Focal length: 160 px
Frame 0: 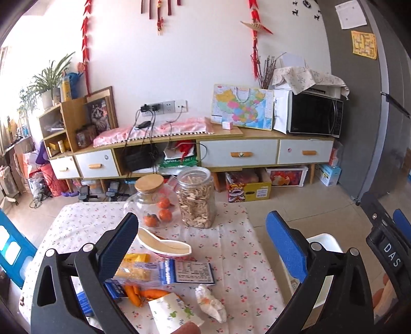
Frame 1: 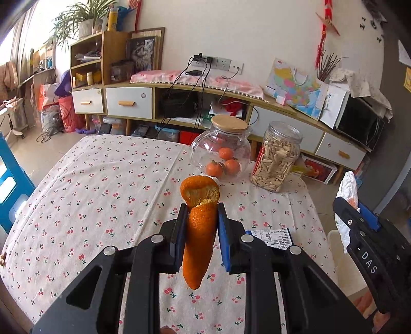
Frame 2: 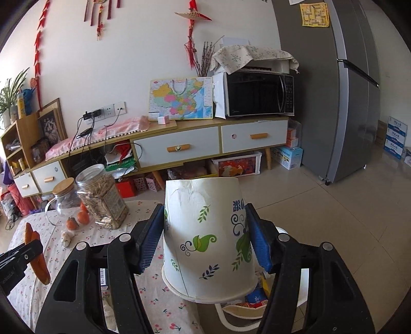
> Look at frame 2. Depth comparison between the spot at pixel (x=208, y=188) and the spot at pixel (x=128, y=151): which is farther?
It's the spot at pixel (x=128, y=151).
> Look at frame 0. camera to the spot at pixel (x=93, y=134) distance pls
About 40.9 inches from the camera.
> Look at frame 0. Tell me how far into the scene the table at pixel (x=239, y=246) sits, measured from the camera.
About 14.2 inches.
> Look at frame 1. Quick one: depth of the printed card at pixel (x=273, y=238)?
I'd estimate 9.7 inches.
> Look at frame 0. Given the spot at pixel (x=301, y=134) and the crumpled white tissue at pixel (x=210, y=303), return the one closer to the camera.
That's the crumpled white tissue at pixel (x=210, y=303).
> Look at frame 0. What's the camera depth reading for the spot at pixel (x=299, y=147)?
34.4 inches from the camera.
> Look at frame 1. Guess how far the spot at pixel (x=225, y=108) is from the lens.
Depth: 34.0 inches.
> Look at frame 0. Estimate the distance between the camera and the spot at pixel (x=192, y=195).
Its depth is about 15.0 inches.
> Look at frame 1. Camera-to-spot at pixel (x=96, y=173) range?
I'd say 13.0 inches.
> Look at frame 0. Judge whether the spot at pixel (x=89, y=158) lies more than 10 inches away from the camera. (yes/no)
Yes.
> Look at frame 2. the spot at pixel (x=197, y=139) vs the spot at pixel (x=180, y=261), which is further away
I think the spot at pixel (x=197, y=139).
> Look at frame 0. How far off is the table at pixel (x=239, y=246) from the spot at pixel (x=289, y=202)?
They're about 28.6 inches apart.
